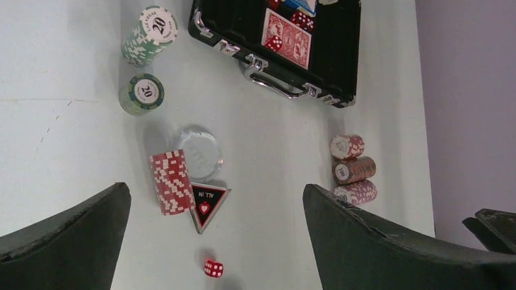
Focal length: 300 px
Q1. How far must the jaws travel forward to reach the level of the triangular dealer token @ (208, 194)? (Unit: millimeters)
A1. approximately 123 mm

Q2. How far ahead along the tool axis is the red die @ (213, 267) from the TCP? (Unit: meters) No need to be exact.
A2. approximately 0.05 m

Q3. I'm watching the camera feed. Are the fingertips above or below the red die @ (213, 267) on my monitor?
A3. above

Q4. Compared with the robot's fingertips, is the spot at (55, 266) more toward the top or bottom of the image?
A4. bottom

